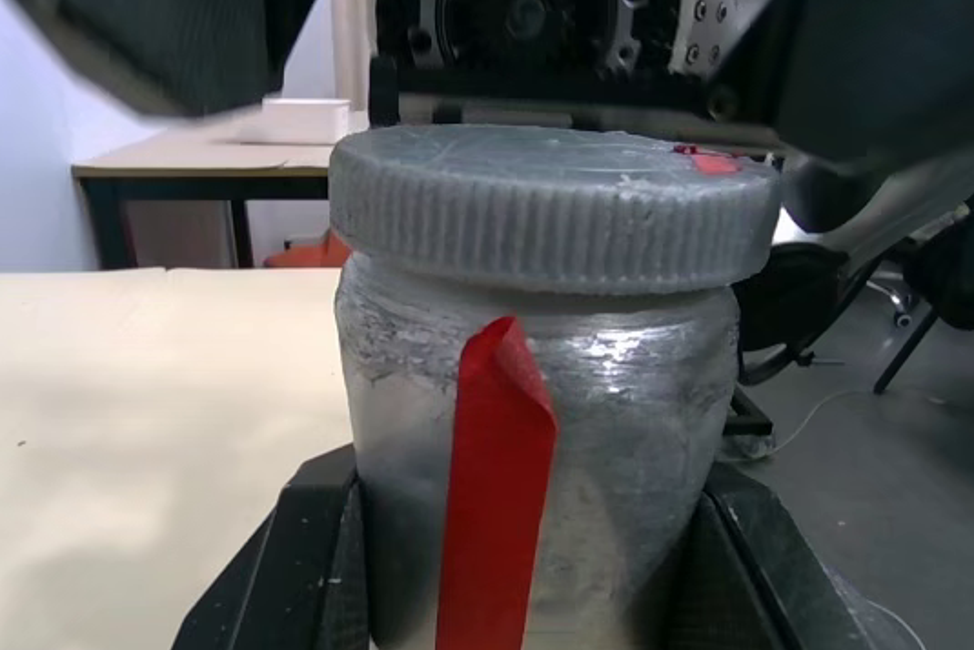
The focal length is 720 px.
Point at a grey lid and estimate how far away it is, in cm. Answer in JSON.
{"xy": [517, 208], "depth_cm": 6.1}
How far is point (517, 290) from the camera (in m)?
0.064
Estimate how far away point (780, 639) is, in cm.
6.1
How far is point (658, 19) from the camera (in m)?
0.100
